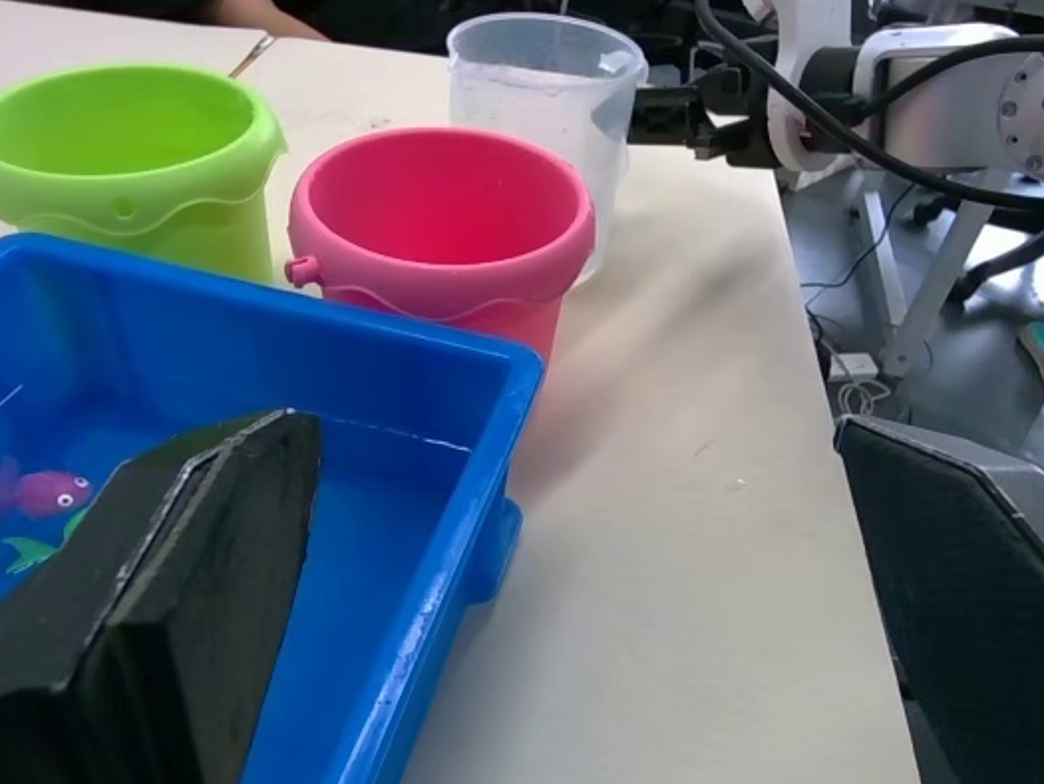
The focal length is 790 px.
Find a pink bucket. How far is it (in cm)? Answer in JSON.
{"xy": [454, 225], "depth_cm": 34.6}
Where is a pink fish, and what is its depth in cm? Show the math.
Pixel: (42, 494)
Endpoints: (5, 458), (24, 515)
Size in the image = √((24 − 5)² + (515 − 458)²) = 60 px
True size ≈ 2.1 cm
Depth = focal length × true size ÷ size in the image = 790 × 2.1 ÷ 60 = 27.6 cm
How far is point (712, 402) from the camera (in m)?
0.366
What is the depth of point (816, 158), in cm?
38.3
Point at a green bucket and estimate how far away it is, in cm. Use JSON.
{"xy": [66, 180], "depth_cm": 27.0}
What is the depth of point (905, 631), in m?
0.081
